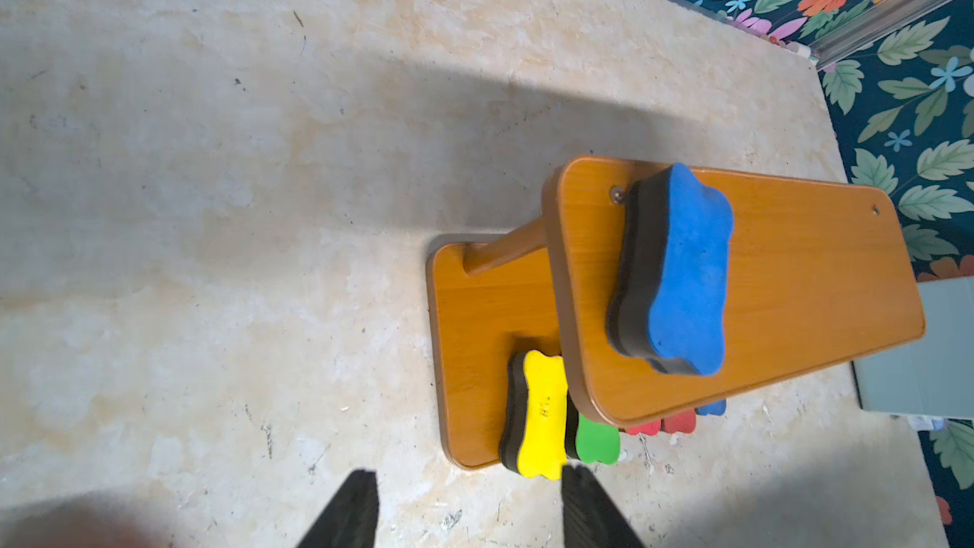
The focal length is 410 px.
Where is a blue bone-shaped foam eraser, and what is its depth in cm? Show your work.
Pixel: (666, 314)
Endpoints: (619, 265), (727, 272)
Size in pixels = sqrt((727 - 619)^2 + (272 - 265)^2) = 108 px
Real size: about 3.9 cm
Distance = focal length * real size / size in pixels = 410 * 3.9 / 108 = 14.8 cm
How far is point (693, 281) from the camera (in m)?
0.148
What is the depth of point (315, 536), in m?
0.072
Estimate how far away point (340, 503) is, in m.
0.081
